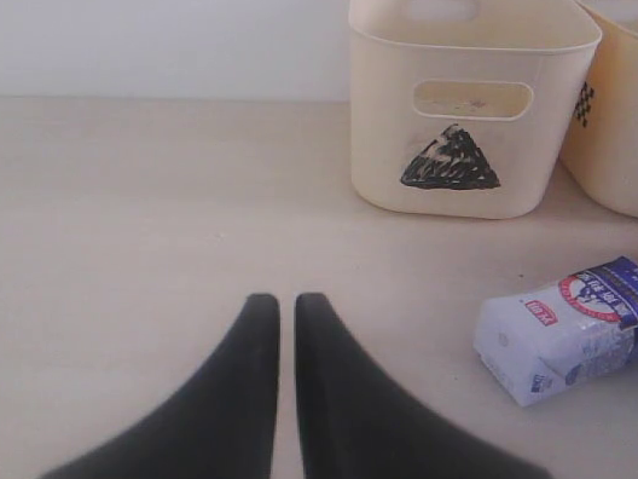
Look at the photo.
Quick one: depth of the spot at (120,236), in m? Roughly 0.463 metres.
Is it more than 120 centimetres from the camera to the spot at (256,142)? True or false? false
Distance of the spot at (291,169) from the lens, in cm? Its depth is about 55.7 centimetres.
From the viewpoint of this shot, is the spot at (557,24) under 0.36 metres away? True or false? false
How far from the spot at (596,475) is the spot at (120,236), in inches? Estimated: 13.8 inches.
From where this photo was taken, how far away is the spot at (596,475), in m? The camera is 0.317 metres from the spot at (596,475).
